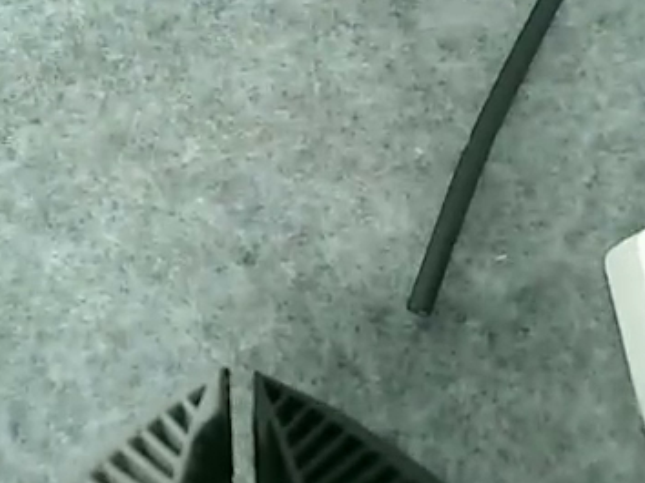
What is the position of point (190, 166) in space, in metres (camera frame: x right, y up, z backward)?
(-0.030, 0.017, -0.185)

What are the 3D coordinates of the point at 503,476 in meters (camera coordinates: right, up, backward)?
(0.036, -0.047, -0.165)

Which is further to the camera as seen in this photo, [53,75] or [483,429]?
[53,75]

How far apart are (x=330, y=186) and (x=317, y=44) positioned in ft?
0.117

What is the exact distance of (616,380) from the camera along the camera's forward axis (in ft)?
0.556

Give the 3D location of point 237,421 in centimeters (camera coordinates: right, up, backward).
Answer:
(-1.7, -3.7, -16.9)

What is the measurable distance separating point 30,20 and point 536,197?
0.126 m

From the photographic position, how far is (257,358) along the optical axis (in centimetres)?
17.3

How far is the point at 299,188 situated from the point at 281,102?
0.021 m

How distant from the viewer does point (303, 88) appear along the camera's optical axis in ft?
0.624

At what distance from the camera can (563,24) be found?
193 millimetres

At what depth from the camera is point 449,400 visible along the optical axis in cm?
16.9

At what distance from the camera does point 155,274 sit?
0.179m

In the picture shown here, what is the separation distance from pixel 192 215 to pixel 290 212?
22 mm

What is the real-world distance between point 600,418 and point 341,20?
0.106 m

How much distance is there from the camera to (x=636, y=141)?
18.4 cm

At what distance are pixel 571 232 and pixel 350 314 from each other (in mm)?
51

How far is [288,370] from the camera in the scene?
0.564ft

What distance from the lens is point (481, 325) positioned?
17.3 cm
